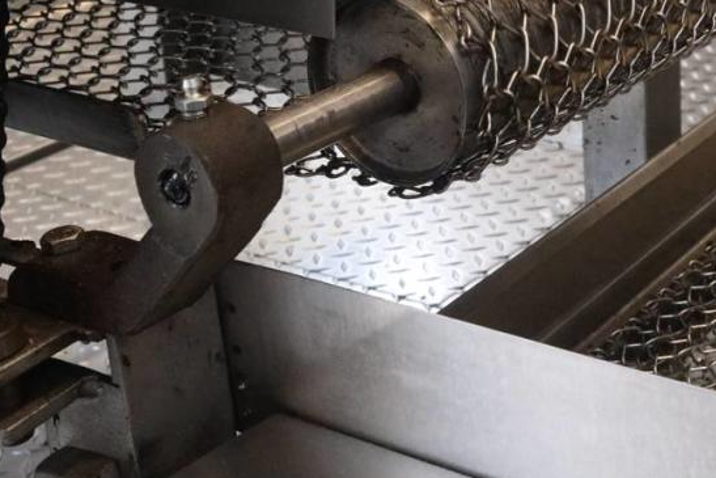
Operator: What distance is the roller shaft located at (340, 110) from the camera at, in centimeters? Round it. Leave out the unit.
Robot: 74
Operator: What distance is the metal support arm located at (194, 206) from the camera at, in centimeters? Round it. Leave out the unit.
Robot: 68
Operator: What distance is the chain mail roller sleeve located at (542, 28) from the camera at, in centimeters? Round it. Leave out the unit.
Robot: 81
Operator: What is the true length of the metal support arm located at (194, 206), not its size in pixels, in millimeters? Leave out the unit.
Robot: 150
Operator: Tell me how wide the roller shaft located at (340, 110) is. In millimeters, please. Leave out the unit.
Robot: 18
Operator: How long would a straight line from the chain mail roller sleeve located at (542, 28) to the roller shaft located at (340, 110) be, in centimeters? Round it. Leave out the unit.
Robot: 11
